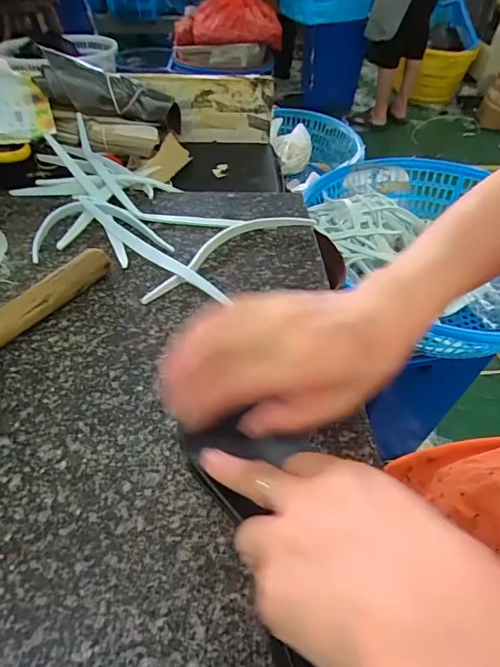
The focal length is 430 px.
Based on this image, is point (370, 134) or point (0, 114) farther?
point (370, 134)

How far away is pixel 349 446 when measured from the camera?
28.3 cm

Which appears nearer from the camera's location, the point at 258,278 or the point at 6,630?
the point at 6,630

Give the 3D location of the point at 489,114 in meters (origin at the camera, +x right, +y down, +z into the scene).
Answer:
(1.160, -1.064, 2.077)

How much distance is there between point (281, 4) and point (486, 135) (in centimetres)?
118.8

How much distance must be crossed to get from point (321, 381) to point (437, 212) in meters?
0.838

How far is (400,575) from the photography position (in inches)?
5.44

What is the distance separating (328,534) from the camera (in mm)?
164

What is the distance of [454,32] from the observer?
192.9cm

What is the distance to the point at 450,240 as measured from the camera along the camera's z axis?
303 mm

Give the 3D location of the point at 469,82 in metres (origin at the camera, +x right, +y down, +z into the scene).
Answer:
(1.060, -1.214, 2.070)

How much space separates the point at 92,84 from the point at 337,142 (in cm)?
85.2

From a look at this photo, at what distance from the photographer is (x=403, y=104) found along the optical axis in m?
2.216

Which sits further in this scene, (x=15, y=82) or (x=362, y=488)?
(x=15, y=82)

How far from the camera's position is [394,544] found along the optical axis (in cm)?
15.0

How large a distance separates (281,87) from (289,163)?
1.438 m

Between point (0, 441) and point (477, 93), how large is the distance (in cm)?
258.5

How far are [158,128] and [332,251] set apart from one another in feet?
0.922

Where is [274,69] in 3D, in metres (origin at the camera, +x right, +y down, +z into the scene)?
(0.121, -1.311, 2.127)

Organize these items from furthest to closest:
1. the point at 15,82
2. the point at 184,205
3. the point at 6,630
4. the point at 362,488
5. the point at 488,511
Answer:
the point at 15,82 → the point at 184,205 → the point at 488,511 → the point at 6,630 → the point at 362,488

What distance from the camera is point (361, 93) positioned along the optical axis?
2313mm

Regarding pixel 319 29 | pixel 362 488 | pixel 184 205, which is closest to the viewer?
pixel 362 488

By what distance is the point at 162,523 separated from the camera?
24.5cm
